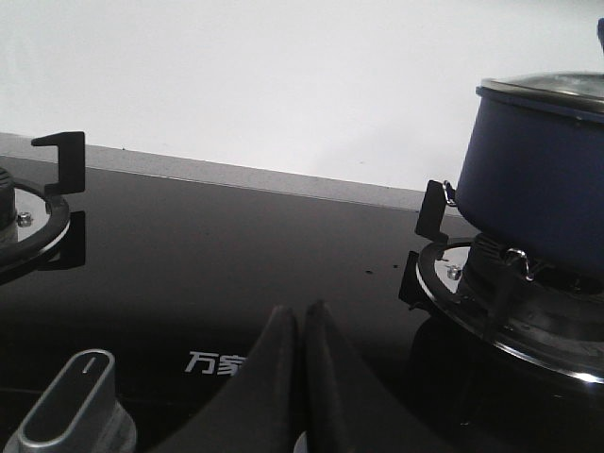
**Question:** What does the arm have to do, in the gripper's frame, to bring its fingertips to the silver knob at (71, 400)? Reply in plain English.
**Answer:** Move the gripper 7.6 cm to the left, 4.2 cm down and 2.7 cm forward.

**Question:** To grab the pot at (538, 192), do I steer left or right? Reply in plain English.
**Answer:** Hmm, right.

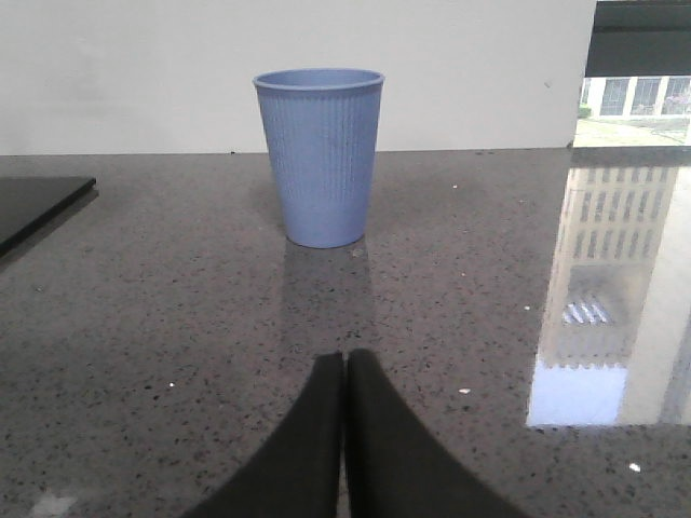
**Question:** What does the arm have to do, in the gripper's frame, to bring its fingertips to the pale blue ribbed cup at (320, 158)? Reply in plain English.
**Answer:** Move the gripper 1.5 cm to the left, 1.1 cm up and 21.1 cm forward.

